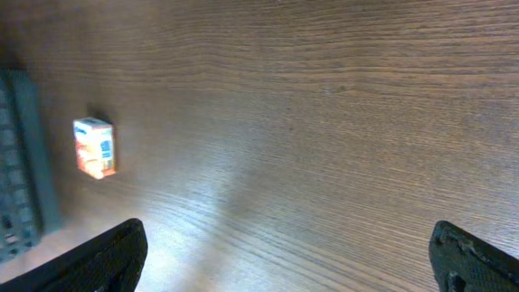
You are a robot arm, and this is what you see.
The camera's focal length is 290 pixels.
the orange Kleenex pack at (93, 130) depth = 388 mm.
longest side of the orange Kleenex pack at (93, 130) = 85 mm.
